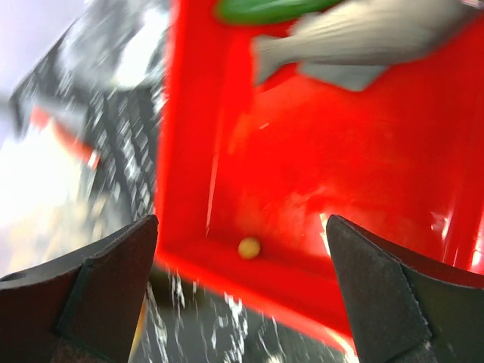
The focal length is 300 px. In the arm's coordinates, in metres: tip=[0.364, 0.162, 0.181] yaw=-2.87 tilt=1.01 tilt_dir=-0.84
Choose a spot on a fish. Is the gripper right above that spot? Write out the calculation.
Fish: at (343, 45)
Going straight down, the gripper lands at: (342, 202)
Error right in the picture ~ 0.012 m
Error up in the picture ~ 0.138 m
Picture right, in the arm's axes = (cos(yaw), sin(yaw)) = (cos(-2.87), sin(-2.87)) = (-0.963, -0.268)
Picture up, in the arm's axes = (-sin(yaw), cos(yaw)) = (0.268, -0.963)
Move = error right * picture right + error up * picture up = 0.012 * (-0.963, -0.268) + 0.138 * (0.268, -0.963) = (0.025, -0.136) m
Target = tip + move = (0.364, 0.162) + (0.025, -0.136) = (0.389, 0.026) m
Distance to move = sqrt(0.025**2 + (-0.136)**2) = 0.138 m
Lined up (within 0.02 m)? 0.138 >= 0.02, so no
